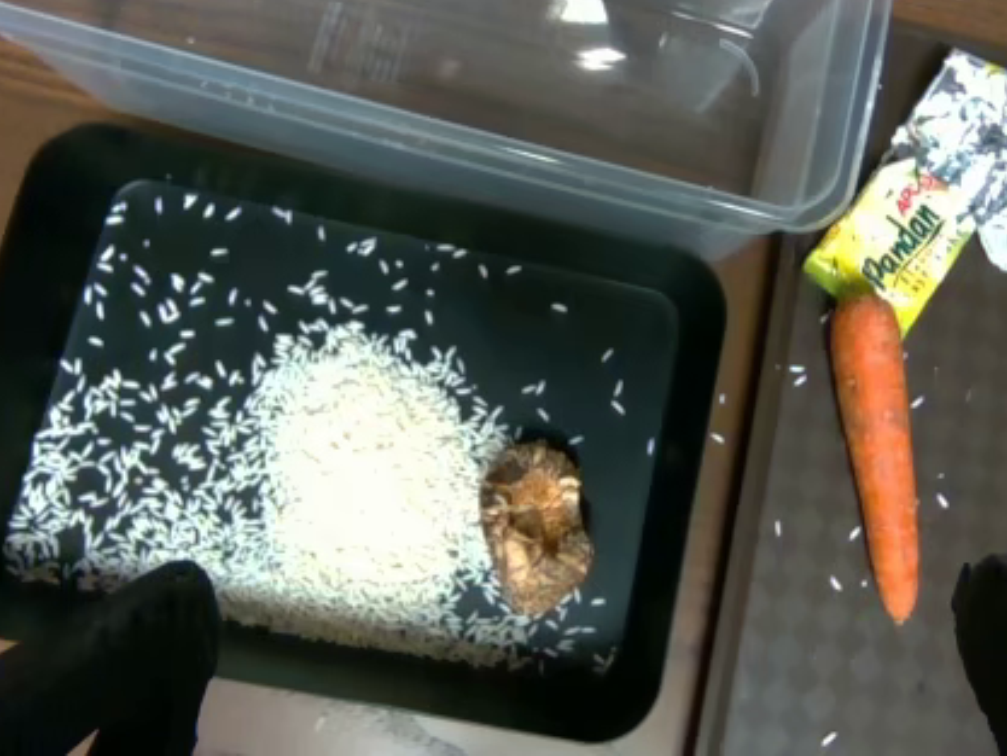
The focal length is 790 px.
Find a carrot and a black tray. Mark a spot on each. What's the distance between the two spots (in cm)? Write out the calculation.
Carrot: pixel (865, 332), depth ~ 32.1 cm
Black tray: pixel (641, 293), depth ~ 34.2 cm
Offset across the image ~ 9.2 cm
Depth offset = 34.2 - 32.1 = 2.1 cm
Total distance = sqrt(offset across the image**2 + depth offset**2) = sqrt(9.2**2 + 2.1**2) = 9.4 cm
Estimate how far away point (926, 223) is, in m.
0.34
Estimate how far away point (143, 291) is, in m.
0.32
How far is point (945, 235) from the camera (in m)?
0.35
